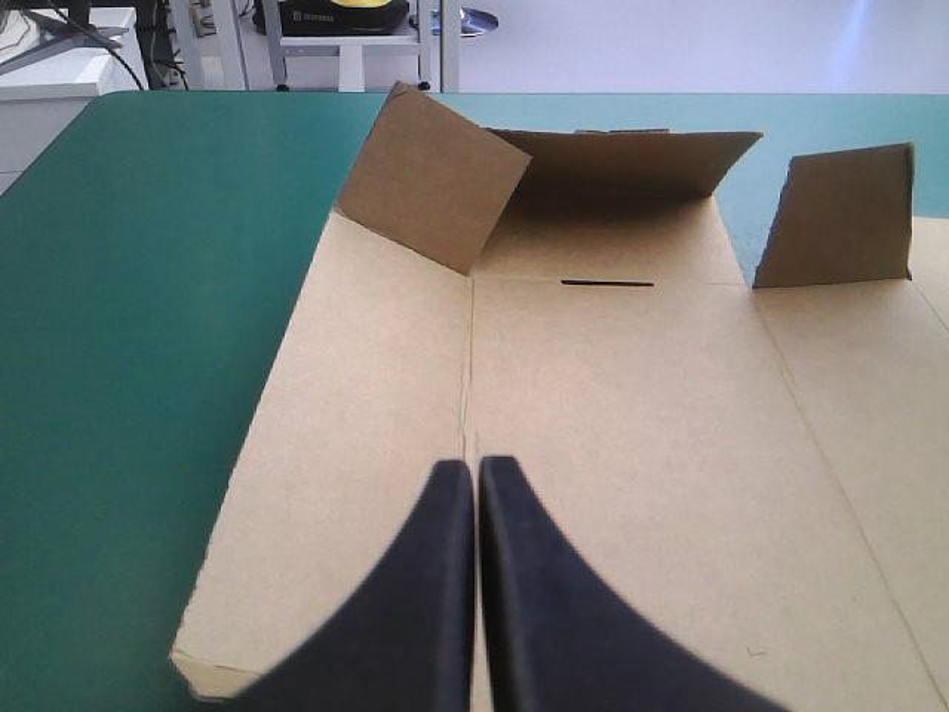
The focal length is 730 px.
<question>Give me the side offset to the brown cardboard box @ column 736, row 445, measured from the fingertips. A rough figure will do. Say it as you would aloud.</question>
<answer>Right: five inches</answer>
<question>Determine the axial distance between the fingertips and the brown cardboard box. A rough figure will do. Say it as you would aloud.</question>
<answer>Eight inches</answer>
